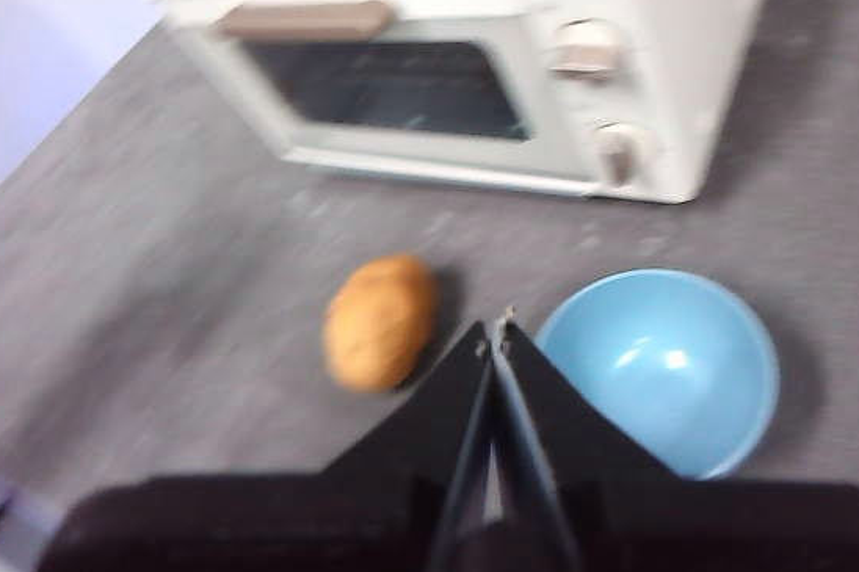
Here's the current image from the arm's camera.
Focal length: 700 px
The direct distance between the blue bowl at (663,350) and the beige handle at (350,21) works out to 10.2in.
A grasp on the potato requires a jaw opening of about 2.7in.
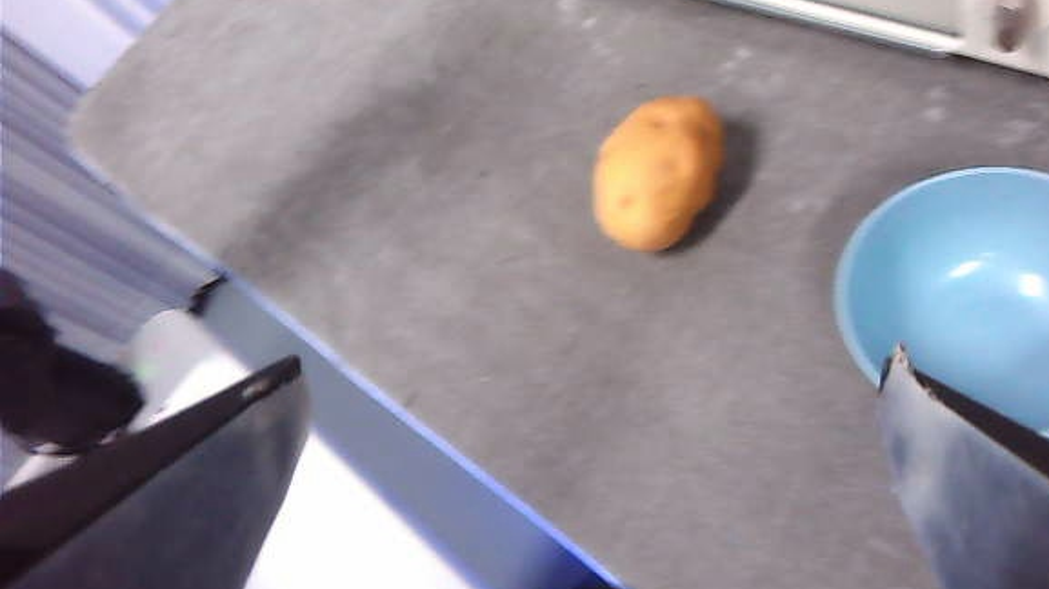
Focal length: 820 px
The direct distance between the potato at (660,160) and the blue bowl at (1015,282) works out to 7.0in.
